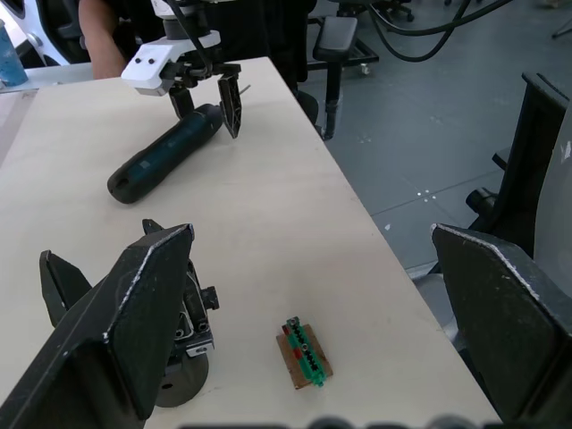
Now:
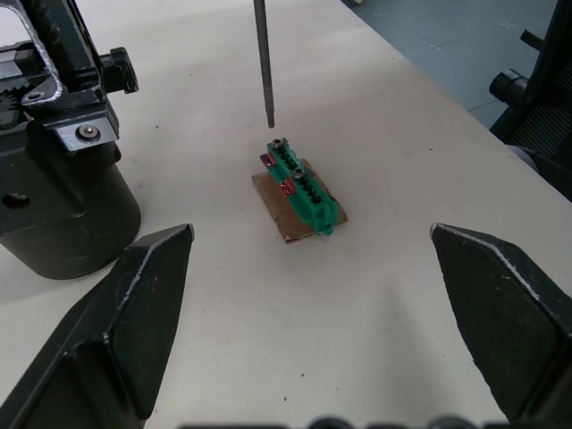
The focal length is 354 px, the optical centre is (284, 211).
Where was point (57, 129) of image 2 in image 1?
[188, 350]
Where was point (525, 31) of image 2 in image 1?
[495, 154]
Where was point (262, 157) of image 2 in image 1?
[283, 327]
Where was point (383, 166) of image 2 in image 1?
[358, 334]
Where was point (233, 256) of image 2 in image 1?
[264, 397]
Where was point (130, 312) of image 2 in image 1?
on the gripper
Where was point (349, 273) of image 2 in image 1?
[331, 414]
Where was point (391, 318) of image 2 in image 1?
out of view
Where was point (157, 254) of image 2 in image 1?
on the gripper
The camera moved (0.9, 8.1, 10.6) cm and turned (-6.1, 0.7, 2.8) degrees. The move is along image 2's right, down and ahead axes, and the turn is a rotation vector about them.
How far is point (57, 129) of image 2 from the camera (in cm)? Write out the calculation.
Match in image 1: (188, 350)
Lens distortion: small
Without the rotation = (188, 350) rotated by (6.1, -0.7, -2.8) degrees = (193, 313)
Disparity in y = 313 - 129 = 184 px
Pixels from centre = 313 - 211 = 102 px
Depth = (focal length * move down - pixels from centre * move ahead) / disparity = (354 * 8.1 - 102 * 10.6) / 184 = (2867.4 - 1081.2) / 184 = 1786.2 / 184 = 9.7 cm
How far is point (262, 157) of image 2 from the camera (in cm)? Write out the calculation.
Match in image 1: (283, 327)
Lens distortion: small
Without the rotation = (283, 327) rotated by (6.1, -0.7, -2.8) degrees = (283, 287)
Disparity in y = 287 - 157 = 130 px
Pixels from centre = 287 - 211 = 76 px
Depth = (focal length * move down - pixels from centre * move ahead) / disparity = (354 * 8.1 - 76 * 10.6) / 130 = (2867.4 - 805.6) / 130 = 2061.8 / 130 = 15.9 cm
